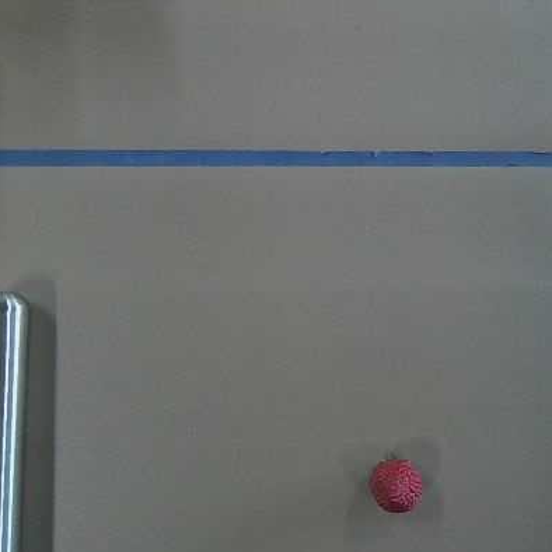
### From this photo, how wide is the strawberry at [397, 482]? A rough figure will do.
0.03 m

